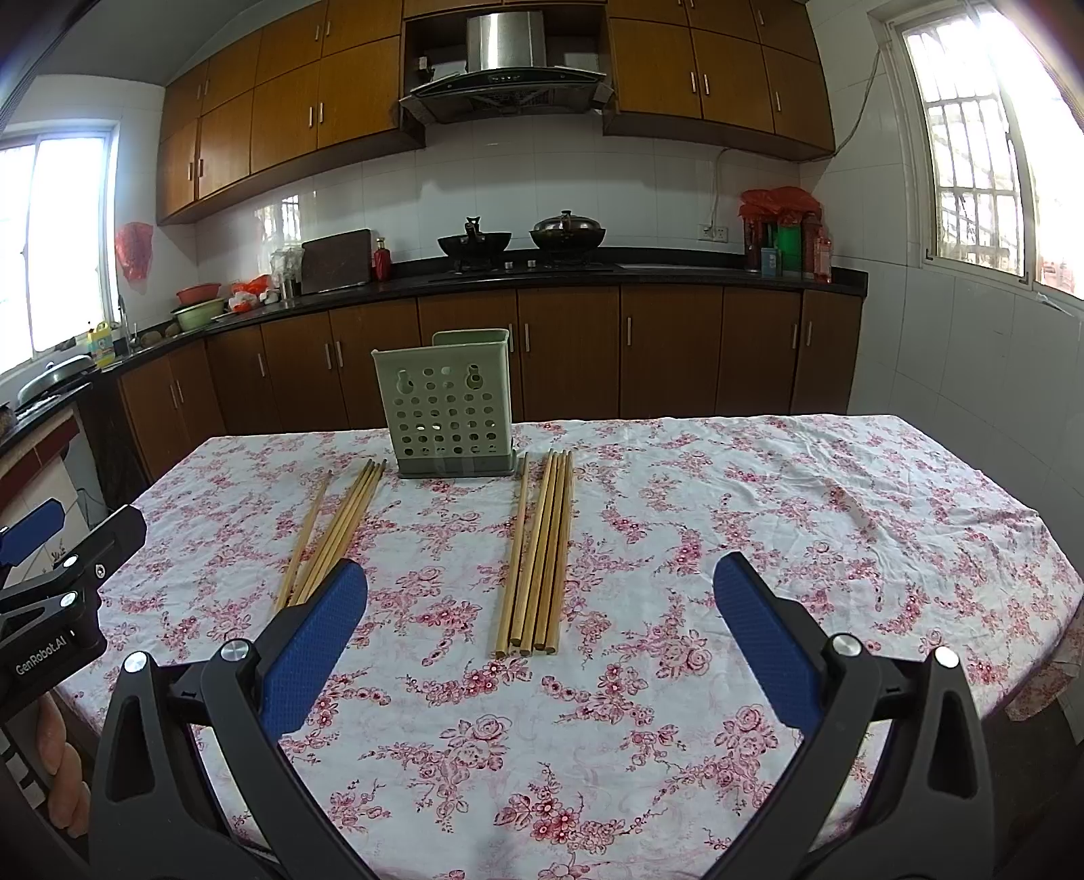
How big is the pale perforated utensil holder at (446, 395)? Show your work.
Physical span ≈ 15.2 cm
Edges: (439, 332), (447, 475)
Span in the image = sqrt((447 - 439)^2 + (475 - 332)^2) = 143 px
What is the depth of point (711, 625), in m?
0.241
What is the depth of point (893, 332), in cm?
123.8
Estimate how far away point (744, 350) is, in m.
1.521
